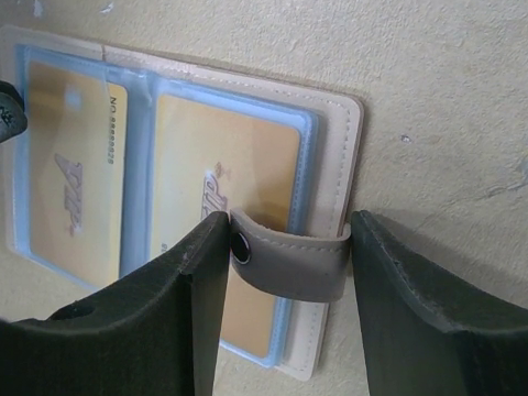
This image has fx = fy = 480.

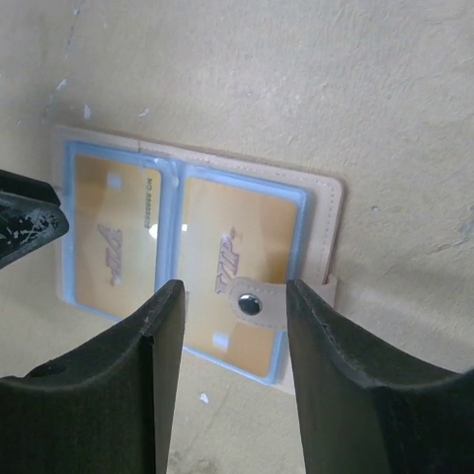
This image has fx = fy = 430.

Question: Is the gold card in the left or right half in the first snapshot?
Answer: left

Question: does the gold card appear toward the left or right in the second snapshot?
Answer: left

